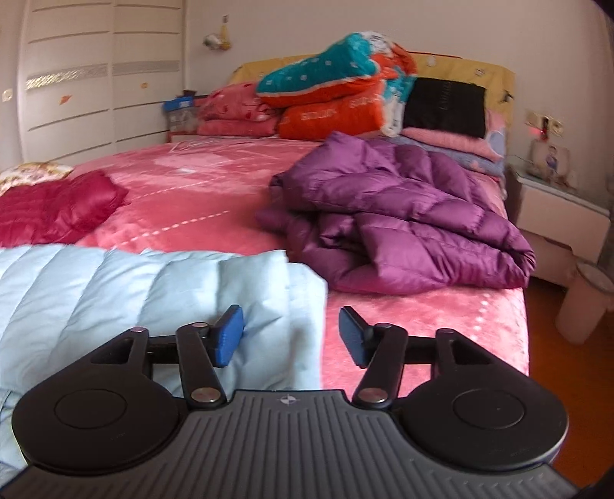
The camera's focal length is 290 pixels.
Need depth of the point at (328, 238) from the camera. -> 0.29 metres.
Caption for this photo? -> A gripper reaches over a pink bed strewn with quilted clothes in a bedroom.
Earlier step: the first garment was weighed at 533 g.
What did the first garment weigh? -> The first garment weighed 533 g.
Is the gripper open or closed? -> The gripper is open, with a clear gap between its blue-tipped fingers.
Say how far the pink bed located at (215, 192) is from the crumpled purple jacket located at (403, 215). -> 0.38 metres.
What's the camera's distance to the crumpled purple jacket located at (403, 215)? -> 0.29 metres.
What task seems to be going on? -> Someone seems to be handling or folding puffy clothes on a bed.
